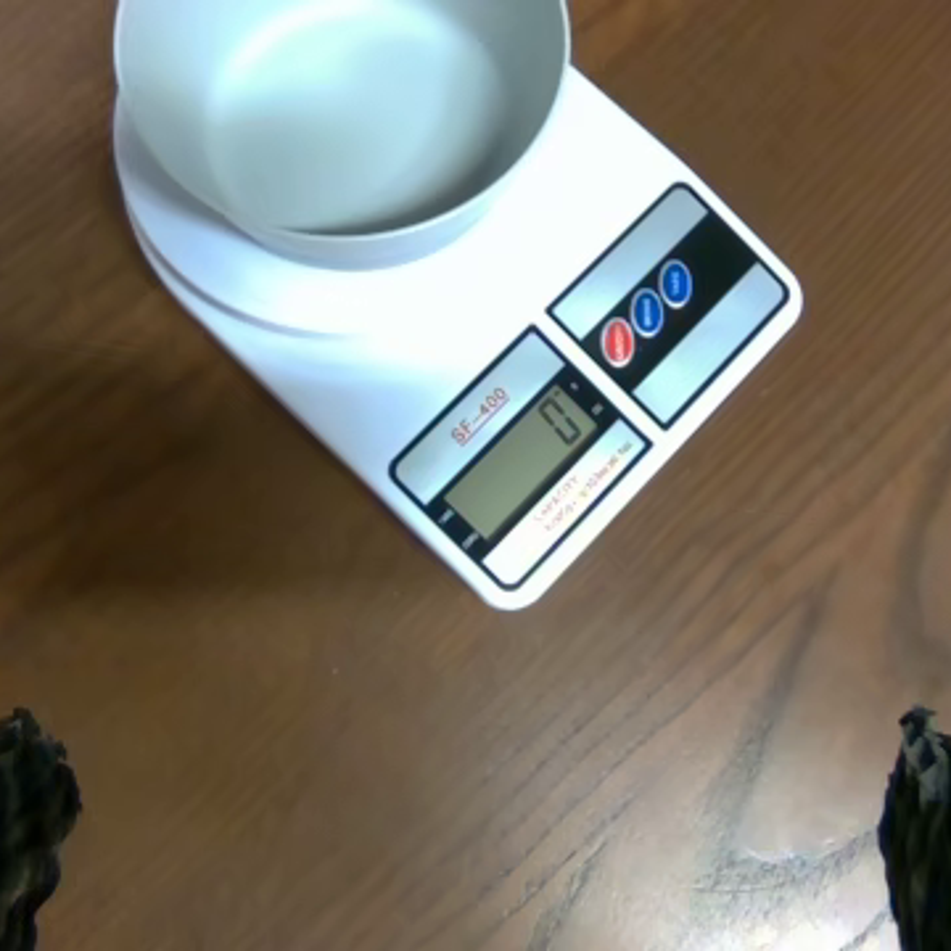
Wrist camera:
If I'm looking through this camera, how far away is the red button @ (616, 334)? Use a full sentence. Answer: The camera's distance to the red button @ (616, 334) comes out to 28.0 cm.
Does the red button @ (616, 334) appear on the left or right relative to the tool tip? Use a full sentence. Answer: Compared with the jaws, the red button @ (616, 334) is off to the right.
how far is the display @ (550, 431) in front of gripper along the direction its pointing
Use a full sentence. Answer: The display @ (550, 431) lies ahead of the gripper tips, along the gripper axis, by 18.1 cm.
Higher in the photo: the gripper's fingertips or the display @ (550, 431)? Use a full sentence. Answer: In the photo, the display @ (550, 431) appears higher than the gripper's fingertips.
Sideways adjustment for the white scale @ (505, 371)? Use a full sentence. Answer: The side-to-side move that centers the gripper on the white scale @ (505, 371) is 0.6 cm to the right.
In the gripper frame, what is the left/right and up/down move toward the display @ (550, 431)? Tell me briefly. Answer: You'd move 2.1 cm to the right and 3.6 cm down.
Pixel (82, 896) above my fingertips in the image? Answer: No.
